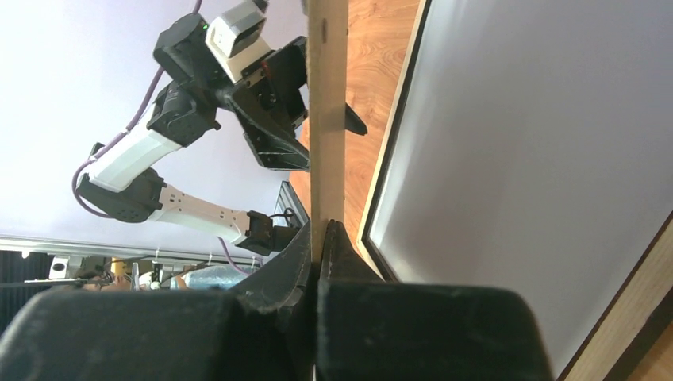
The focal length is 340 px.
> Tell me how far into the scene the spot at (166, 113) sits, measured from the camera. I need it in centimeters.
42.2 cm
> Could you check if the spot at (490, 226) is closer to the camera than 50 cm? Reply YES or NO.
YES
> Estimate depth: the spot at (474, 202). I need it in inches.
11.9 in
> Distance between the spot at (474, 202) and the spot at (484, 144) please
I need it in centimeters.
5.2 cm
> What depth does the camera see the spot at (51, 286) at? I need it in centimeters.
93.3 cm
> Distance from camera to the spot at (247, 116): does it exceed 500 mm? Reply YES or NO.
NO
